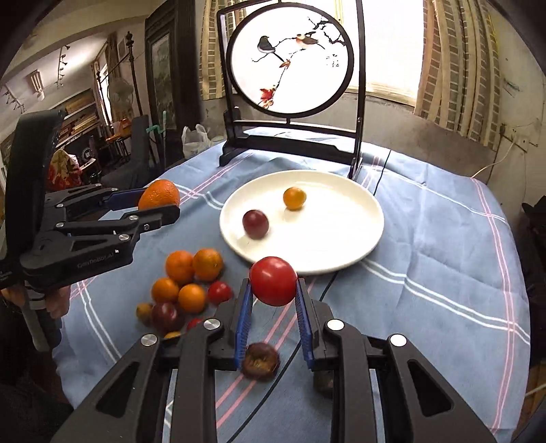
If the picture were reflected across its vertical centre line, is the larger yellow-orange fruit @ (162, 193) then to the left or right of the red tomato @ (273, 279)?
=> right
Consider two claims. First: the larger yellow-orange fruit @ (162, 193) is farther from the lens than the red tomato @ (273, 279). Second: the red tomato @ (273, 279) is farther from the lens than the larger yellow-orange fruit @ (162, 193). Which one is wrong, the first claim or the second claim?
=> the second claim
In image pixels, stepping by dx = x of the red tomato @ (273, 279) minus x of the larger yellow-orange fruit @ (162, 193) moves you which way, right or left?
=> right
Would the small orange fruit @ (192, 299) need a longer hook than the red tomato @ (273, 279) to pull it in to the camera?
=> yes
